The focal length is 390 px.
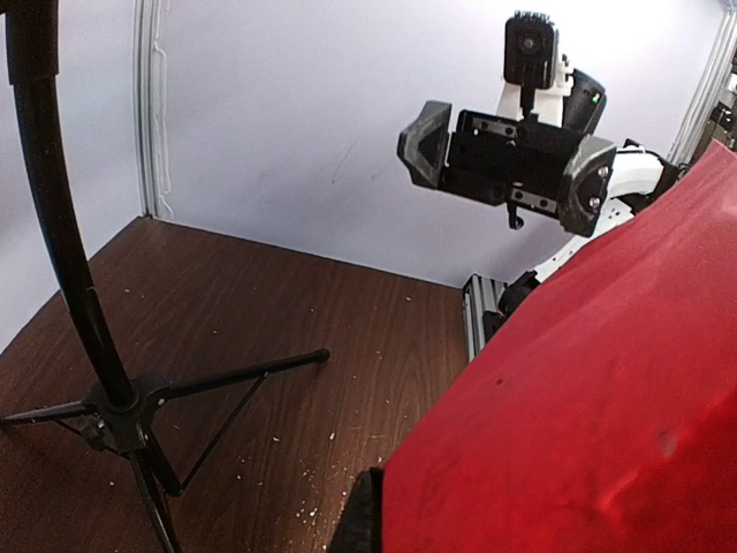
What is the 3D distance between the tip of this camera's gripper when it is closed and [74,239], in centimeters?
16.8

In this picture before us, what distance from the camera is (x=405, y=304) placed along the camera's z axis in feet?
2.198

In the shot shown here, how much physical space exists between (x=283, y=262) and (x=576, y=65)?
0.621 m

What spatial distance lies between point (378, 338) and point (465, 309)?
19.3 centimetres

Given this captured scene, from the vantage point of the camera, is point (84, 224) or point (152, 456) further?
point (84, 224)

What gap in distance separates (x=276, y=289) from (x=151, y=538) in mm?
429

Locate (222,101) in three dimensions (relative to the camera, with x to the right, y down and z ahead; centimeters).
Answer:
(-29.0, -34.5, 62.3)

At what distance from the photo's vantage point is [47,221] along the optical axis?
0.412 feet

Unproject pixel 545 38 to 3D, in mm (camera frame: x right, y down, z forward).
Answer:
(109, -164, 202)

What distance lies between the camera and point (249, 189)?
730 millimetres

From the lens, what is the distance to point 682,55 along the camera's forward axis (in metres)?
0.448

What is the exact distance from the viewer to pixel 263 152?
2.230 ft

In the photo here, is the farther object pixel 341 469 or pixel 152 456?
pixel 341 469

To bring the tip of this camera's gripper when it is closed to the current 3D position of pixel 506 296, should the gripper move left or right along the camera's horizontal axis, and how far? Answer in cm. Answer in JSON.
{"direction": "right", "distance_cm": 18.8}

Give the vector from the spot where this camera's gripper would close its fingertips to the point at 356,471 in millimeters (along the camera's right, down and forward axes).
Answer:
(-28, 161, 322)

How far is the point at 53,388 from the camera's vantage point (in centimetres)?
37.9

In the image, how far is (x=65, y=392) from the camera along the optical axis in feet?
1.254

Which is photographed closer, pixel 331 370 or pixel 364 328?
pixel 331 370

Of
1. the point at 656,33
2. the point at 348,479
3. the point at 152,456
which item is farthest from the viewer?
the point at 656,33

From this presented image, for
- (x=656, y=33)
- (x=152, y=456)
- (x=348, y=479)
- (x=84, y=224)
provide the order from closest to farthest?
(x=152, y=456) → (x=348, y=479) → (x=656, y=33) → (x=84, y=224)

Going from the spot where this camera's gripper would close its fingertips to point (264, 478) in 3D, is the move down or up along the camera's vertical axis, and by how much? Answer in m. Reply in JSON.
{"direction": "down", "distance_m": 0.160}

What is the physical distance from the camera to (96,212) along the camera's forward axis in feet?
1.906

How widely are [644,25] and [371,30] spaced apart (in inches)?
18.26

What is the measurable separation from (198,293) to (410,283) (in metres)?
0.378

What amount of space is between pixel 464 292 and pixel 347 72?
1.511ft

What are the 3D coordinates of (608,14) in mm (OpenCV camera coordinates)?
(372, -444, 444)

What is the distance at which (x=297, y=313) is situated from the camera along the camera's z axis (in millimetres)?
599
